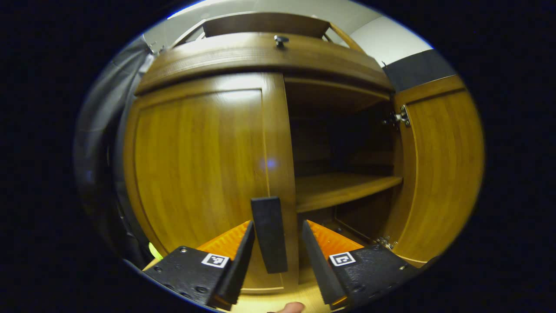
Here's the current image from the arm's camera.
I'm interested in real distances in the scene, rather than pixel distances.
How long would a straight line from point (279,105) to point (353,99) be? 8.2 inches
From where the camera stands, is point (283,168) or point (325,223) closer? point (283,168)
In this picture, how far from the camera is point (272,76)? 6.4 inches
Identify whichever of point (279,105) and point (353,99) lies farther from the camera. point (353,99)
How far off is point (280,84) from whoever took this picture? 6.4 inches
